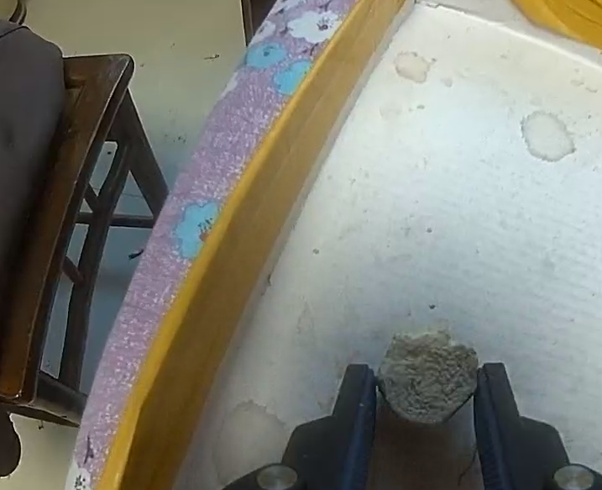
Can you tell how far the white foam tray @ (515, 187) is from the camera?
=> Roughly 15.9 cm.
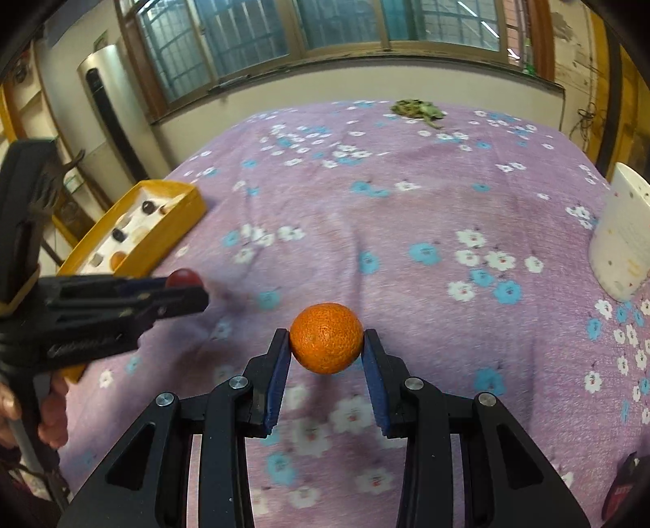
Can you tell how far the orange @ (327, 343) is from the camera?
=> Roughly 10.2 cm.
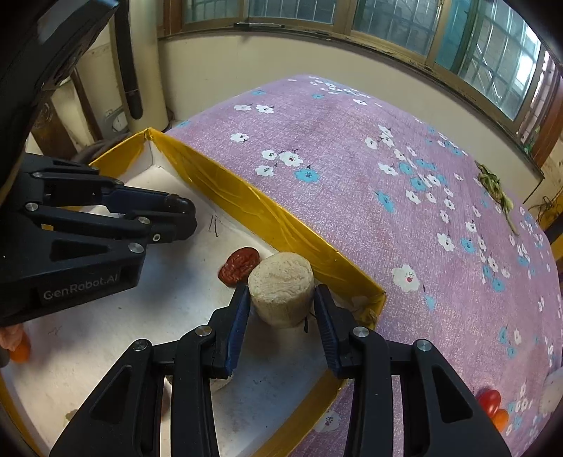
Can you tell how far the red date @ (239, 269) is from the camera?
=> Roughly 12.7 cm.
